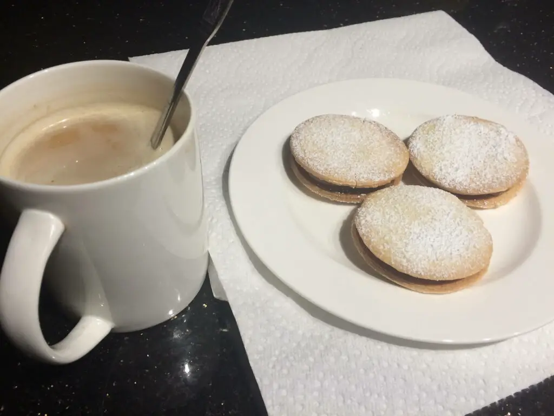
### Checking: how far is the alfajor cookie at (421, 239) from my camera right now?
311 millimeters

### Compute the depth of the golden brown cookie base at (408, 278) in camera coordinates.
299 millimeters

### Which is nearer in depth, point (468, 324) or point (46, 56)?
point (468, 324)

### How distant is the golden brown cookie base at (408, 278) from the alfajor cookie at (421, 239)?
23 millimeters

